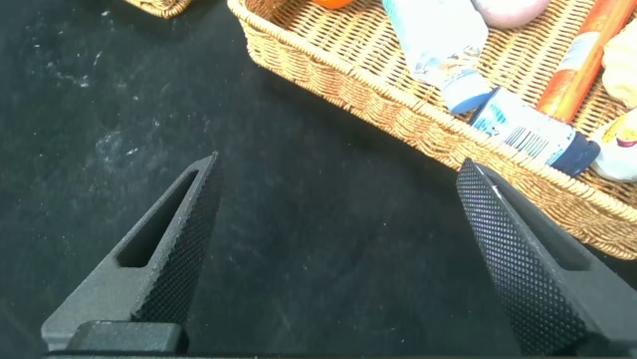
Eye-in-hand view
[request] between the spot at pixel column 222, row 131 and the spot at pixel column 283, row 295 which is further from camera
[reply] the spot at pixel column 222, row 131
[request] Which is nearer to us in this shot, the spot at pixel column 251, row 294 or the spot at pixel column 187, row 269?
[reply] the spot at pixel column 187, row 269
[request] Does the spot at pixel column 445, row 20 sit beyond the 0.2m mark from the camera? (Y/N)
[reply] Y
